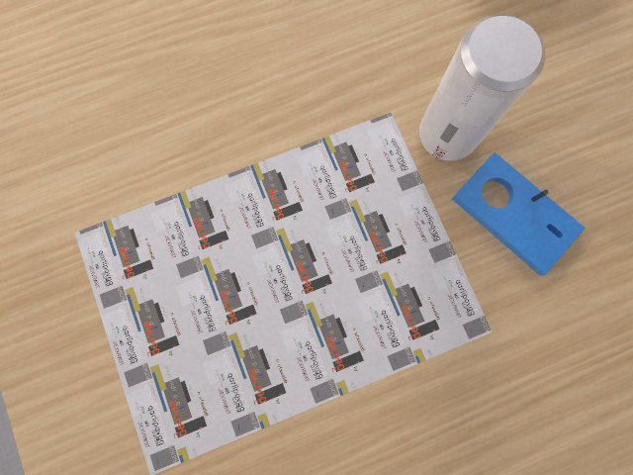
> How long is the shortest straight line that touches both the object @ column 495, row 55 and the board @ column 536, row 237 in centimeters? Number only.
1.4
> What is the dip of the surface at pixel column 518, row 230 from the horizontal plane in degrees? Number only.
0
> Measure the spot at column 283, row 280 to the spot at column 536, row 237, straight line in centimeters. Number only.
21.5
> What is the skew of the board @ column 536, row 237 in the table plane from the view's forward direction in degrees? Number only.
46
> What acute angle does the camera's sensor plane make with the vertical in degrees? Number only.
79
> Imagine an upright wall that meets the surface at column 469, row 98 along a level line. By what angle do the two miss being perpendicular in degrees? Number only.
90
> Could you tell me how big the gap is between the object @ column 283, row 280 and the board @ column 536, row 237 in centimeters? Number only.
1.6
